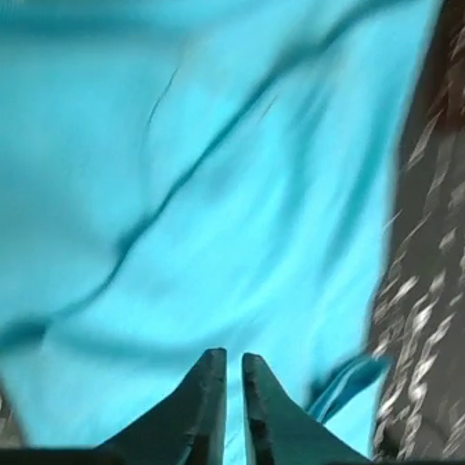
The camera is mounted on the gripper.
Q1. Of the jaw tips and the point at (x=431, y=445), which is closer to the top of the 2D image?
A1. the jaw tips

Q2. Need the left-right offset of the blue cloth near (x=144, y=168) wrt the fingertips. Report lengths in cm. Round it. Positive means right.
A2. -3

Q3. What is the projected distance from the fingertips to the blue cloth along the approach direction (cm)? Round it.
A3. 7

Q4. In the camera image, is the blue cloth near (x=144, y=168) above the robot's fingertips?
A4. yes

